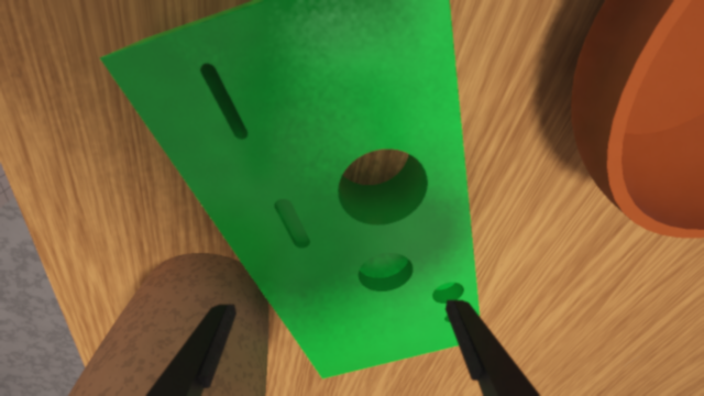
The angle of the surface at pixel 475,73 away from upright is 90 deg.
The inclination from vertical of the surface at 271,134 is 90 deg.
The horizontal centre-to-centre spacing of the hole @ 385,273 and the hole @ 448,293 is 0.041 meters.
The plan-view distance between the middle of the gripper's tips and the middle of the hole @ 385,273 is 0.043 meters.
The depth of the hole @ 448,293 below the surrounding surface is 0.010 meters.
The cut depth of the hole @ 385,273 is 0.010 meters.
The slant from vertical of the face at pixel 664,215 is 6 deg.
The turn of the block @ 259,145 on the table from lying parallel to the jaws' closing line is 73 deg.
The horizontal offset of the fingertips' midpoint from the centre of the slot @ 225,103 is 0.065 meters.
